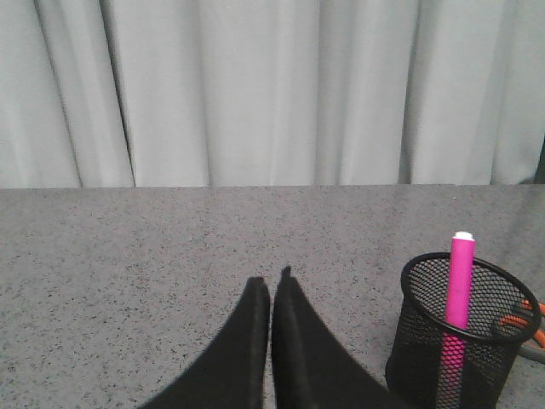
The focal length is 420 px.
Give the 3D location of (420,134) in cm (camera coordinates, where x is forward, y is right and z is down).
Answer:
(63.5, 22.2, -8.0)

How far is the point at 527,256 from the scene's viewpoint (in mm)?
499

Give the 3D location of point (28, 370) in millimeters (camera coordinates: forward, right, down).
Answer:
(329, -190, 142)

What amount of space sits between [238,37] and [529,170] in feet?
1.726

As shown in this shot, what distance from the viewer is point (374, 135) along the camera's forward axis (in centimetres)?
61.6

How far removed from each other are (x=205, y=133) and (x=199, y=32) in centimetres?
13.3

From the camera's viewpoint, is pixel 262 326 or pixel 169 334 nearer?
pixel 262 326

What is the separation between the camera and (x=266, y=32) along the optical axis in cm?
54.8

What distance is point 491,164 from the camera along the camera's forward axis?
2.204ft

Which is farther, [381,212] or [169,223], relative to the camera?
[381,212]

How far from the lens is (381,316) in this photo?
398 mm

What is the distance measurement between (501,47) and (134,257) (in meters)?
0.544

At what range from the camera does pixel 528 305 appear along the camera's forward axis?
0.286 meters

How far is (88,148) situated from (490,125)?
1.904ft

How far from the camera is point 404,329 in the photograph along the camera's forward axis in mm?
303

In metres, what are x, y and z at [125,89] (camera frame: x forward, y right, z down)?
(0.533, -0.186, -0.124)

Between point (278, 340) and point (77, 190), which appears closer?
point (278, 340)

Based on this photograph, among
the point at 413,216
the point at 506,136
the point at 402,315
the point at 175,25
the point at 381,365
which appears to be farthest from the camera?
the point at 506,136

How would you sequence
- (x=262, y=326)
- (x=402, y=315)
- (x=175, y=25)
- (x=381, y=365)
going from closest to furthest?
(x=262, y=326)
(x=402, y=315)
(x=381, y=365)
(x=175, y=25)

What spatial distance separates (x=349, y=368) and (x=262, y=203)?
1.666ft

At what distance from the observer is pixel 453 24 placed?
1.837 ft

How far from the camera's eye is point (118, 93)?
0.548 meters

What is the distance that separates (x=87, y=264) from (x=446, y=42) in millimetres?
526
